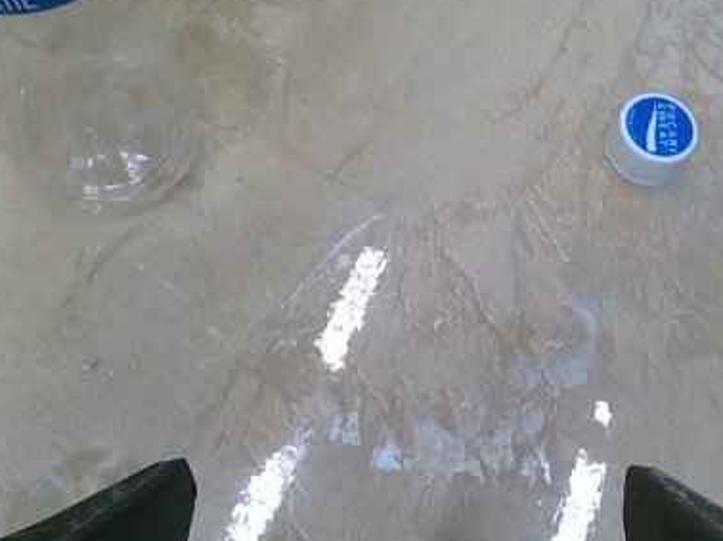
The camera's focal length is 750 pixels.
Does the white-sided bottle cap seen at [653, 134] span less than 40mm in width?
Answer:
yes
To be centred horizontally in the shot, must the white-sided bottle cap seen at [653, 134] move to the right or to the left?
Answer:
left
